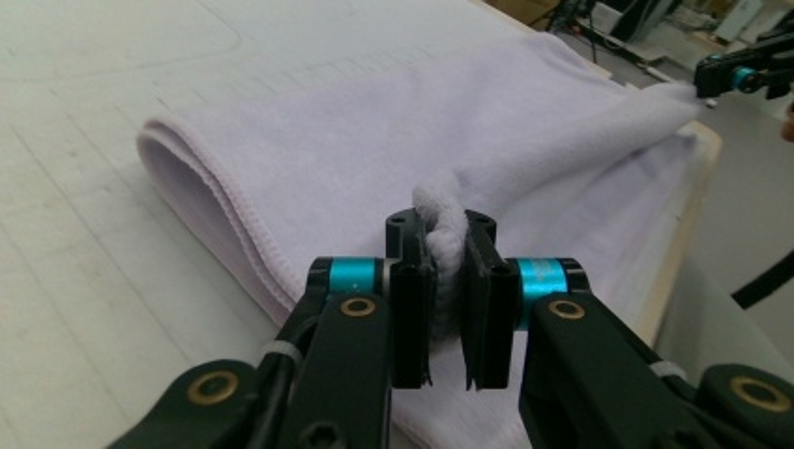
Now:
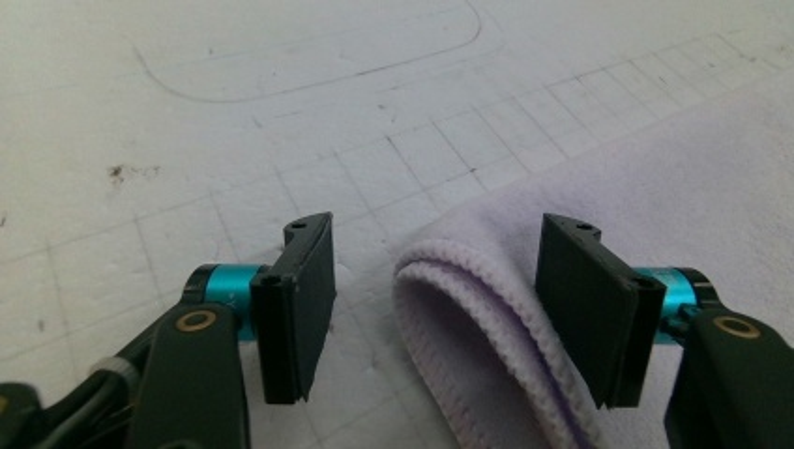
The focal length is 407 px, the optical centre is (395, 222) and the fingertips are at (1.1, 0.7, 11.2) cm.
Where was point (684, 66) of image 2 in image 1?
[389, 62]
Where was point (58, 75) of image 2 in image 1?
out of view
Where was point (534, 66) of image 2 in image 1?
[278, 62]
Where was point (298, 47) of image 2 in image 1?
[89, 51]
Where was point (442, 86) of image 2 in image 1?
[205, 73]
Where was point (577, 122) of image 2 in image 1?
[301, 88]
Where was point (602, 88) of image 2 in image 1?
[326, 73]
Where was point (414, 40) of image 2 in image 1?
[186, 48]
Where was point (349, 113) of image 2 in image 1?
[129, 86]
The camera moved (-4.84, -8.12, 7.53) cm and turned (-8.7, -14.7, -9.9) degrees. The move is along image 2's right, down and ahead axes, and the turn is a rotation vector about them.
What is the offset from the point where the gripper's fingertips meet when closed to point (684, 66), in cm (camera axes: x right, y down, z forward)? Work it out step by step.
Same point in image 1: (389, 62)
Lens distortion: small
With the camera's turn undone = (389, 62) rotated by (8.7, 14.7, 9.9) degrees = (536, -12)
Parallax in x = 536 - 684 = -148 px
Pixels from centre = 536 - 395 = 141 px
Depth = (focal length · move right - pixels from centre · move ahead) / parallax = (407 · (-4.84) - 141 · 7.53) / (-148) = (-1969.88 - 1061.73) / (-148) = -3031.61 / (-148) = 20.5 cm
Right of the camera ≈ 14.7 cm
Down from the camera ≈ -8.0 cm
Offset = (right, down, depth) - fingertips = (14.7, -8.0, 20.5) - (1.1, 0.7, 11.2) = (13.6, -8.7, 9.3) cm
Would closing now pinch that exact spot? no
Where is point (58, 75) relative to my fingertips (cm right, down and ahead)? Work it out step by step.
Same point in image 1: out of view, so can't triangulate
Estimated depth ≈ 12.7 cm
Right of the camera = (x - centre x) · depth / focal length = (58 - 395) · 12.7 / 407 = -10.5 cm
Down from the camera = (y - centre y) · depth / focal length = (75 - 222) · 12.7 / 407 = -4.6 cm
Offset = (right, down, depth) - fingertips = (-10.5, -4.6, 12.7) - (1.1, 0.7, 11.2) = (-11.6, -5.3, 1.5) cm
Would closing now pinch that exact spot? no
